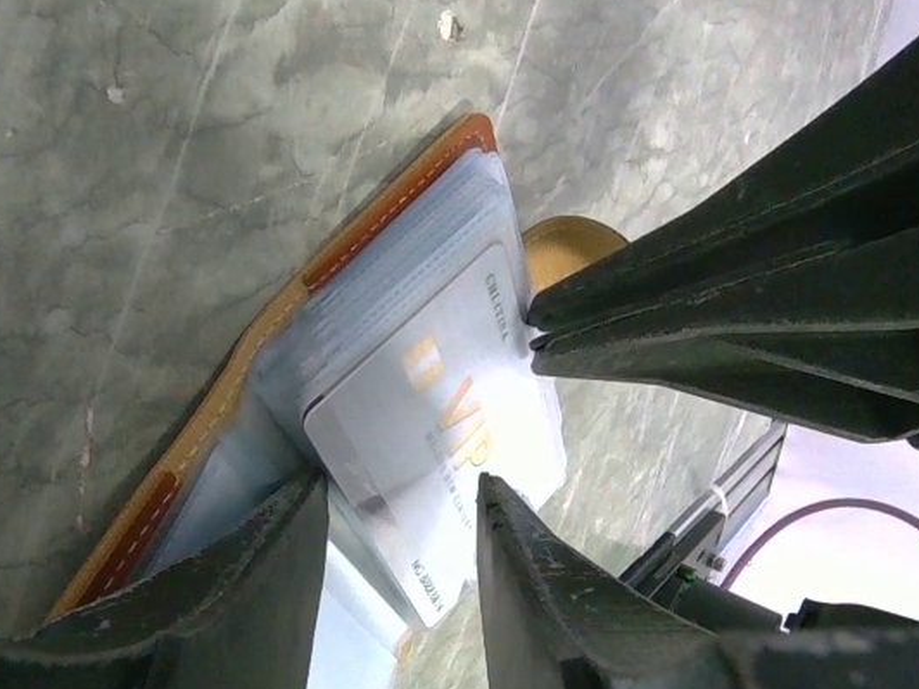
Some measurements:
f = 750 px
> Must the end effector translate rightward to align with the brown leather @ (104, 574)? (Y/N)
N
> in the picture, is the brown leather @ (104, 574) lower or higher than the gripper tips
lower
